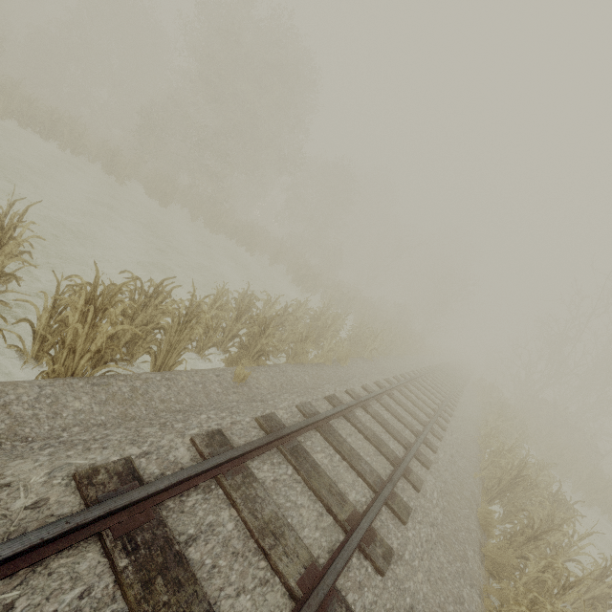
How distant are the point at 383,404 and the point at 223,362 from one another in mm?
4638

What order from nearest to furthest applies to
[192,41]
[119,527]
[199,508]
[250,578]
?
[119,527] → [250,578] → [199,508] → [192,41]

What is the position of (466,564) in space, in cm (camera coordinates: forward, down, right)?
(496, 420, 260)

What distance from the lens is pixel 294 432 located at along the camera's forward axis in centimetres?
487

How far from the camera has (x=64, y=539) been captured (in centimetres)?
217

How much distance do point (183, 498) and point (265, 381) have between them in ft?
10.9

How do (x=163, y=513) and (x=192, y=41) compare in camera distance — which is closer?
(x=163, y=513)

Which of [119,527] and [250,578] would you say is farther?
[250,578]

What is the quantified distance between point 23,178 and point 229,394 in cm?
1191

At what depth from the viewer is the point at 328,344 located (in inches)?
425

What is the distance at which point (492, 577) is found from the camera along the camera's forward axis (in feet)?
19.5

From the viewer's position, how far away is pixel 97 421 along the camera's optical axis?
133 inches

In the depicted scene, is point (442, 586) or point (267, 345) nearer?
point (442, 586)

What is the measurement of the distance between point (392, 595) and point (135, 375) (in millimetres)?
4203

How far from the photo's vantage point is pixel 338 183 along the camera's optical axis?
107 ft

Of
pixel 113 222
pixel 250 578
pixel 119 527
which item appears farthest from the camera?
pixel 113 222

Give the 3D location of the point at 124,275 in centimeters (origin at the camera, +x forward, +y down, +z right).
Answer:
(898, -88, -532)

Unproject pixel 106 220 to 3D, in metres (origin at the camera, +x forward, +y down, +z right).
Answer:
(11.94, -3.34, -7.78)

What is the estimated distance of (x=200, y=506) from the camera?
3.05 m

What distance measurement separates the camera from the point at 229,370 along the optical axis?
586 centimetres

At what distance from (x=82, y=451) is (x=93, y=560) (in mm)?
976

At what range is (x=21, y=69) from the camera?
91.9ft
